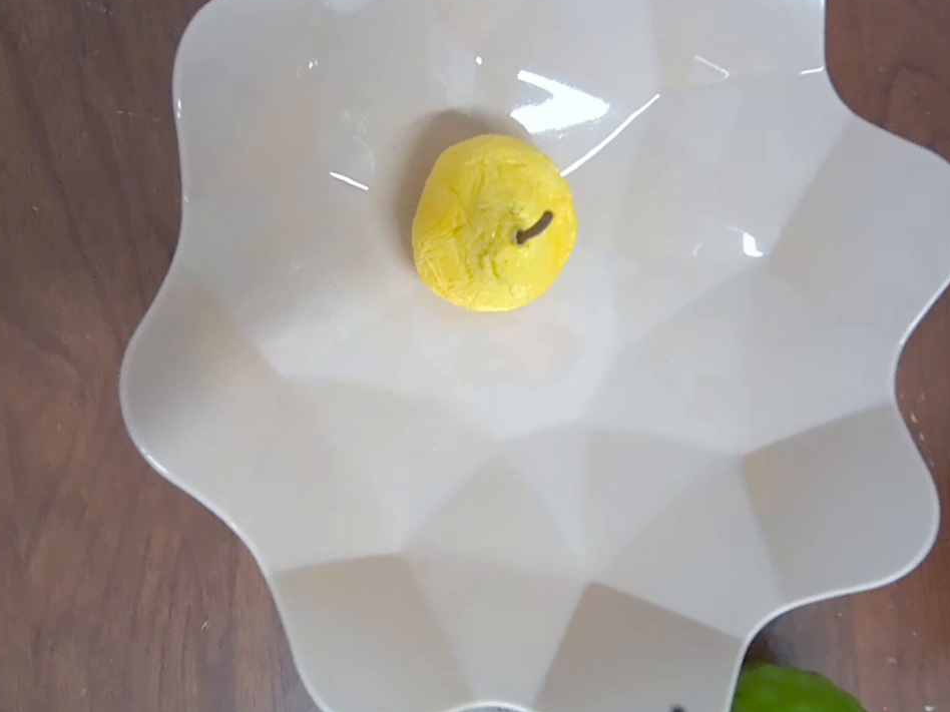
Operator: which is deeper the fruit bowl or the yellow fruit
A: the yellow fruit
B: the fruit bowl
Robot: B: the fruit bowl
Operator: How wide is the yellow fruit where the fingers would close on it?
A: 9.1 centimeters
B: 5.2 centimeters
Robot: B: 5.2 centimeters
